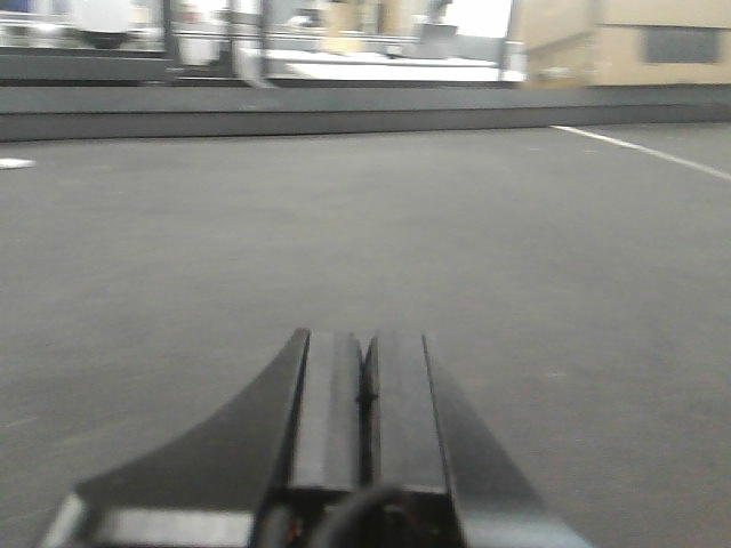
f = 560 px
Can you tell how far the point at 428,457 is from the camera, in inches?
Approximately 3.2 in
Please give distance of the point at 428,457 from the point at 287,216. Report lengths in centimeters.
Approximately 55.7 cm
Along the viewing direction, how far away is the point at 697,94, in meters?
Approximately 1.289 m
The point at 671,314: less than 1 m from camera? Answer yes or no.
Yes
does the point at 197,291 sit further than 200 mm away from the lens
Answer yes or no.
Yes
